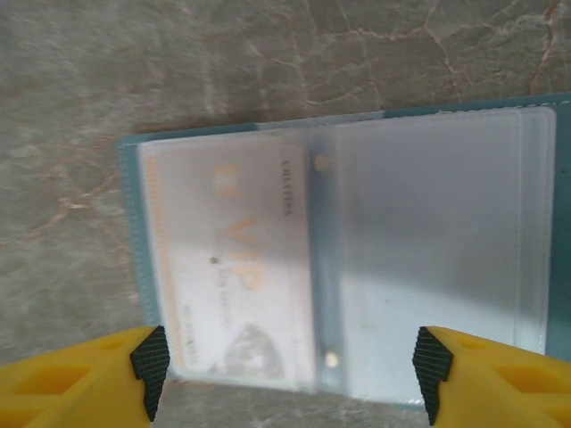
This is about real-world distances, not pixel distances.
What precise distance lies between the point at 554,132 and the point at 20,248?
0.743 ft

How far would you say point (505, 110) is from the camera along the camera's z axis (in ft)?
0.329

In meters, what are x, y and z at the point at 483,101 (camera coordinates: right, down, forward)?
(0.058, -0.033, 0.104)

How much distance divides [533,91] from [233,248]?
0.347ft

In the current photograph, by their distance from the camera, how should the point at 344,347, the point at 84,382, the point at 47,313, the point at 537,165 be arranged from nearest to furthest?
the point at 84,382, the point at 537,165, the point at 344,347, the point at 47,313

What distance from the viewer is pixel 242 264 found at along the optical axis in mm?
126

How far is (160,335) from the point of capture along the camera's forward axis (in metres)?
0.089

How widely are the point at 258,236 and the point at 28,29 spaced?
0.436 feet

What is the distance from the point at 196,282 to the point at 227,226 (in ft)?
0.087

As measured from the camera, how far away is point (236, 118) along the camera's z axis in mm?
127

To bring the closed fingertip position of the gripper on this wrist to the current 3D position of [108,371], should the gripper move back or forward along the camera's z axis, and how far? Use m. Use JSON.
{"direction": "back", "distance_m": 0.027}

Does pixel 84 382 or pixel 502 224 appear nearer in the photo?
pixel 84 382

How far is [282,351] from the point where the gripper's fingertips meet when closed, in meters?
0.039

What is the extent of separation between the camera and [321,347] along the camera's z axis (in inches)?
4.96

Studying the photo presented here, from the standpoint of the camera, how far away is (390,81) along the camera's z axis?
0.110 metres

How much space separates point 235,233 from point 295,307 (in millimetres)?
34

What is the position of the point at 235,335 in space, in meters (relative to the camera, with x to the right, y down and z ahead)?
(-0.021, 0.047, 0.132)

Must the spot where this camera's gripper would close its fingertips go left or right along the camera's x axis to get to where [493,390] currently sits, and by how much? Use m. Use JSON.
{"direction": "right", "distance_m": 0.035}

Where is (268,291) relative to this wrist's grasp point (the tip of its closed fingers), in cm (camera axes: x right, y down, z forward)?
(-0.8, -0.6, 3.2)

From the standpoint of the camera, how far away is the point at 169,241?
133 mm

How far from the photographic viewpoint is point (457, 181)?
110 millimetres

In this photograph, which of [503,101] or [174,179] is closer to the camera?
[503,101]

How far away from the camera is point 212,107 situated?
5.07 inches

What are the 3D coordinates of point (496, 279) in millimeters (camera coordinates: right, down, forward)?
(67, 22, 112)

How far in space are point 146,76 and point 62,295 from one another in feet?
0.383

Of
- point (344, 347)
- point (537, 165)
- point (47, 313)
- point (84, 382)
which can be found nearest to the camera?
point (84, 382)

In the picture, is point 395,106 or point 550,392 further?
point 395,106
